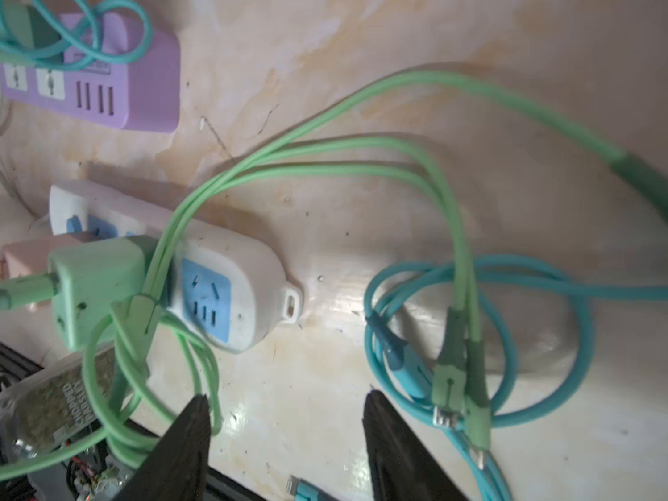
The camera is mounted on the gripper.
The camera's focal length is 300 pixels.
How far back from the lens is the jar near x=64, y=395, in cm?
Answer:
It's about 18.2 centimetres away.
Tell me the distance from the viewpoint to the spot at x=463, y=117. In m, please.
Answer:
The spot at x=463, y=117 sits about 0.109 metres away.
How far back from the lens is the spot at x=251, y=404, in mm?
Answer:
Estimated at 192 millimetres.
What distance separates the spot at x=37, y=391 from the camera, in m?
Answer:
I'd estimate 0.171 metres.
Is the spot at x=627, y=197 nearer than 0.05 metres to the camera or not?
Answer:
nope
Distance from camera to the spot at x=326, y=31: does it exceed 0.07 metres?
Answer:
yep
